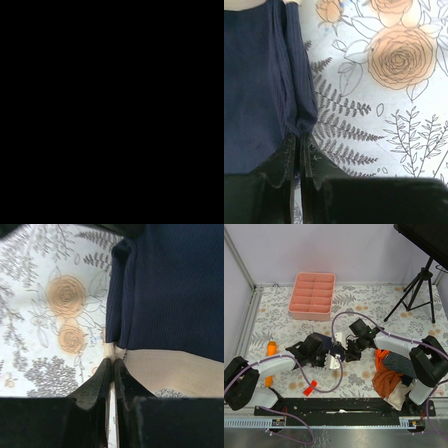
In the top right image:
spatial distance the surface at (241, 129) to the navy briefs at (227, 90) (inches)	1.4
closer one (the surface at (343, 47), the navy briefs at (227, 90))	surface at (343, 47)
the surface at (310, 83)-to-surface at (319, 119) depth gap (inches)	1.0
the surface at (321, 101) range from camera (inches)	6.4
